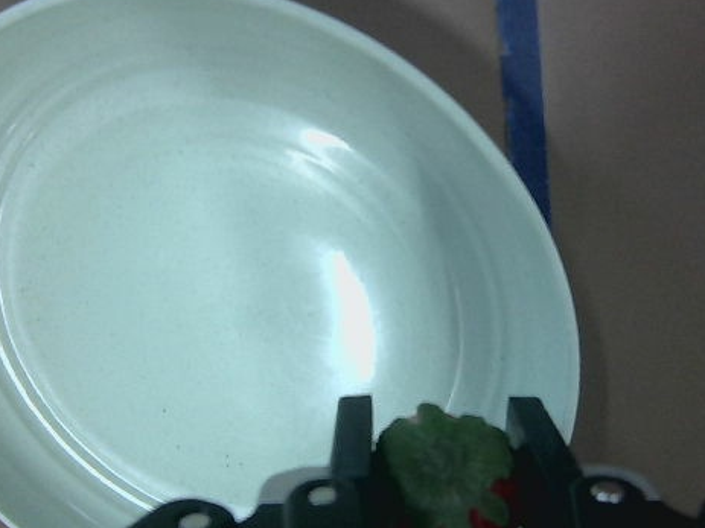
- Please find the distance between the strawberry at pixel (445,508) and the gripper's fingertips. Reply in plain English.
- The gap is 2.7 cm.
